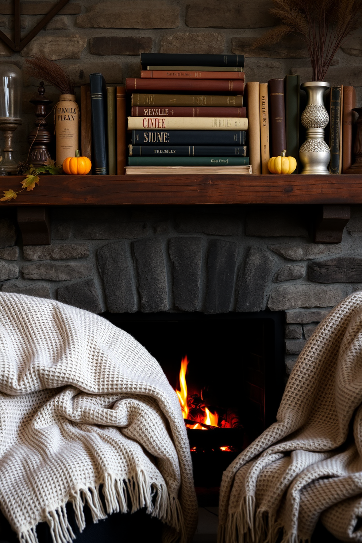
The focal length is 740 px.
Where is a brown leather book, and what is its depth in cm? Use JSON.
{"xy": [184, 84], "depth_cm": 146.7}
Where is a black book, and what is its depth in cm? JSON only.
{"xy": [188, 138], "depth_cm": 146.7}
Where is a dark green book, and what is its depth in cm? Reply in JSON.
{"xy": [188, 161], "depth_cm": 146.4}
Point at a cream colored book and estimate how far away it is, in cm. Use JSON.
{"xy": [187, 170], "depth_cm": 146.0}
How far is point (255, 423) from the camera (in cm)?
166.8
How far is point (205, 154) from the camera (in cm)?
146.6
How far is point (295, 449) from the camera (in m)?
1.156
